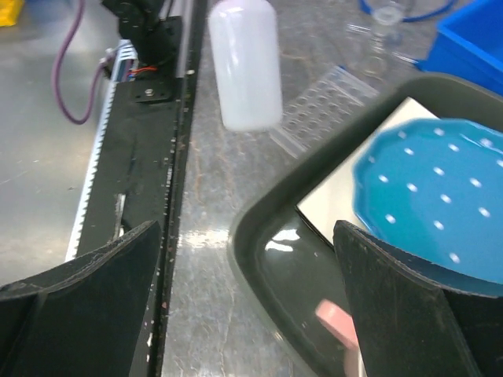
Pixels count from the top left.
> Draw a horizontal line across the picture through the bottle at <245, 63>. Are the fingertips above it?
no
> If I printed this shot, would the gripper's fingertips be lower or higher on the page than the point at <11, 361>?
higher
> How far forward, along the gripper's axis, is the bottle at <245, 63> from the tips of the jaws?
16.4 cm
